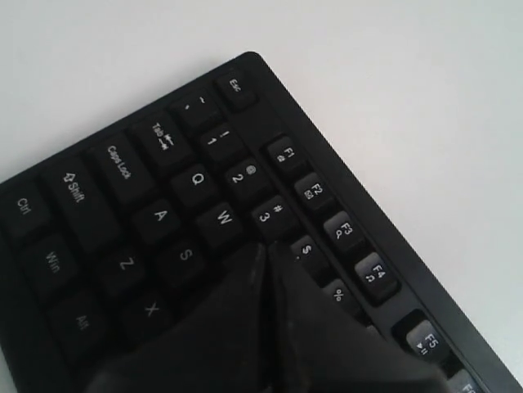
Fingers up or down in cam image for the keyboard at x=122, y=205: up
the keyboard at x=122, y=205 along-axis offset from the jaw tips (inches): 1.6
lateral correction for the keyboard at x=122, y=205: left
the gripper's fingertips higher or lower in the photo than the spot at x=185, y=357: higher
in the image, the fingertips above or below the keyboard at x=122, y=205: below
